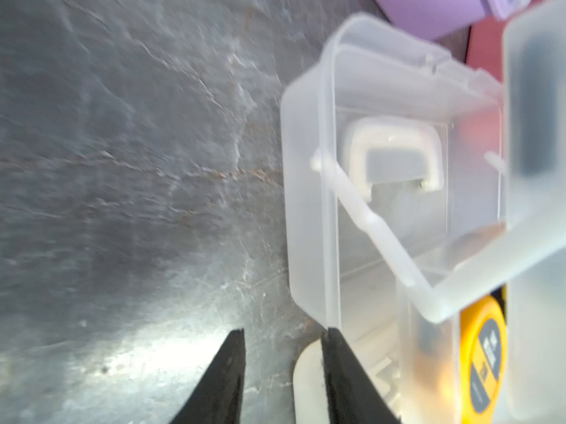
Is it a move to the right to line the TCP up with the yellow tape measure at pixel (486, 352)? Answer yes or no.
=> Yes
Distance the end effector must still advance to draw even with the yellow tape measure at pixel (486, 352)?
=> 0.6 centimeters
